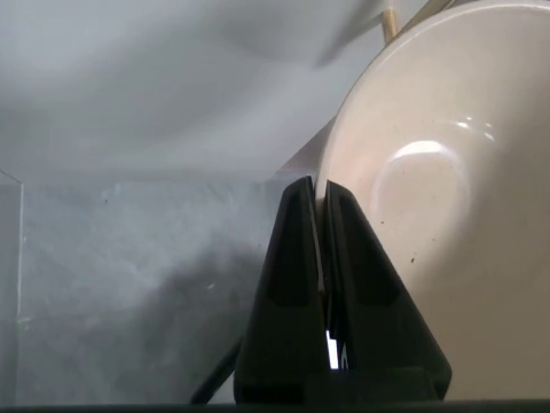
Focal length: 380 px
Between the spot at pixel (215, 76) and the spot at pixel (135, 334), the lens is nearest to the spot at pixel (215, 76).
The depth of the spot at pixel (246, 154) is 52.0 cm.
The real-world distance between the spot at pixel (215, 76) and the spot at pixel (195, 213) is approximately 46.9 cm.
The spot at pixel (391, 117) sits 15.7 cm from the camera.
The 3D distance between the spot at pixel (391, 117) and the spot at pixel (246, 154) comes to 37.4 cm.
